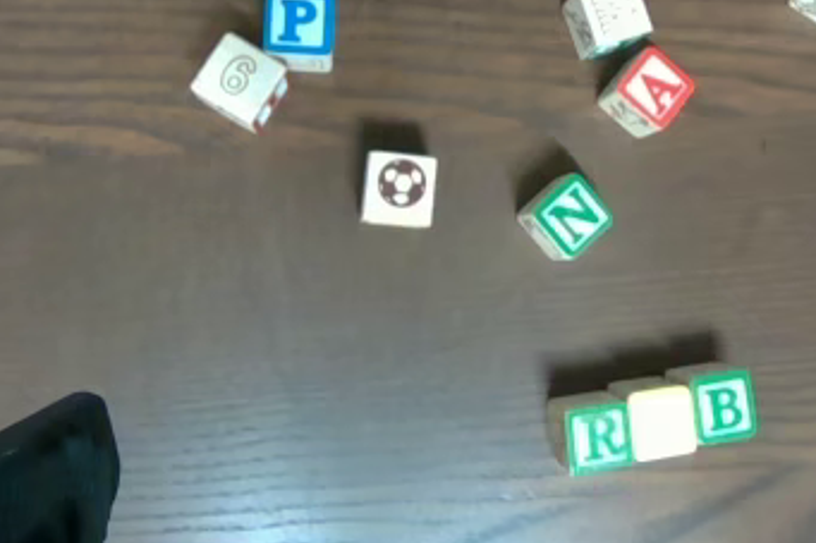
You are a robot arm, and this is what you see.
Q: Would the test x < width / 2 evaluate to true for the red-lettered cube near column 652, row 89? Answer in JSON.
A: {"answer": "no"}
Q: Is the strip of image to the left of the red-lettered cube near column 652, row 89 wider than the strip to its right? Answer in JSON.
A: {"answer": "yes"}
